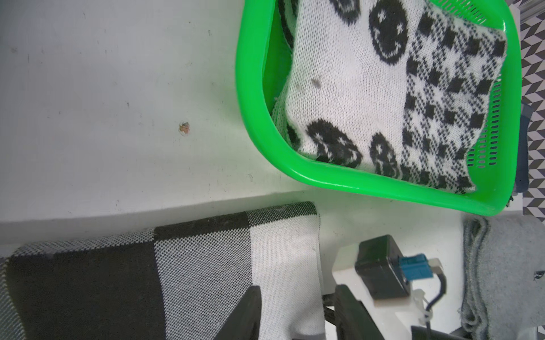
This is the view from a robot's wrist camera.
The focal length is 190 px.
Which has the lower depth value, point (454,23) or point (482,145)? Return JSON. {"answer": "point (454,23)"}
Does point (335,177) appear closer to the camera than point (179,130) in this picture? Return JSON. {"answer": true}
Report the depth value at point (111,220). Give it in cm. Return JSON. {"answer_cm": 15.9}
Point (333,224) is how far from point (454,23)? Give it in cm. Return JSON. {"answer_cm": 28.3}
Distance of point (86,300) from camera < 8 cm? Return JSON. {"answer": false}
What's the distance between point (111,220) and point (335,177)? Give it in cm. Return JSON. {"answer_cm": 18.6}
